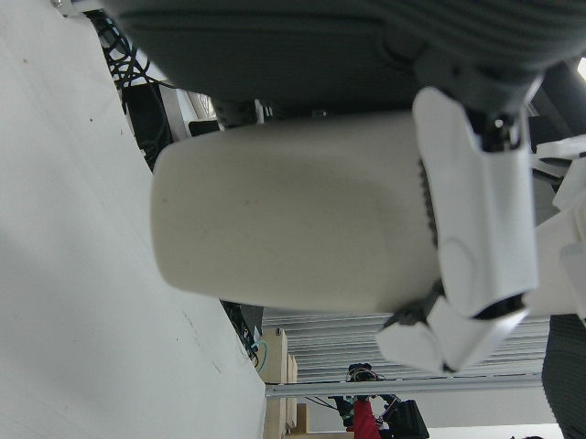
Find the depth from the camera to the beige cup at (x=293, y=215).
10.9 centimetres
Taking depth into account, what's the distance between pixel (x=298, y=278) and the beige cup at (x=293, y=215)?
1.7 centimetres
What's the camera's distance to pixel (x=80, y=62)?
50.9 centimetres
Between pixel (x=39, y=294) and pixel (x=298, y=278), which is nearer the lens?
Pixel (x=298, y=278)
